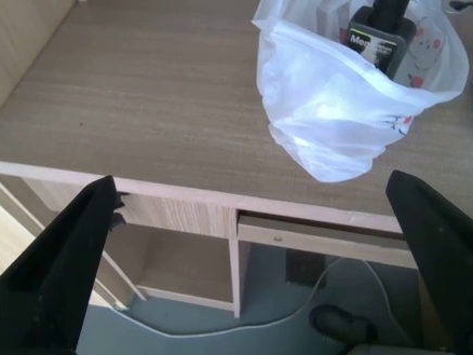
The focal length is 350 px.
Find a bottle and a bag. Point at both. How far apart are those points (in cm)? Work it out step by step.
Bottle: pixel (381, 32), depth ≈ 34.7 cm
Bag: pixel (342, 111), depth ≈ 32.2 cm
Gap in the image plane ≈ 9.9 cm
Depth gap = 34.7 − 32.2 = 2.5 cm
Total distance = √(gap in the image plane² + depth gap²) = √(9.9² + 2.5²) = 10.2 cm
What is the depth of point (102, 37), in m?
0.526
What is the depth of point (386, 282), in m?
1.026
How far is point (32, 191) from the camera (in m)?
0.532
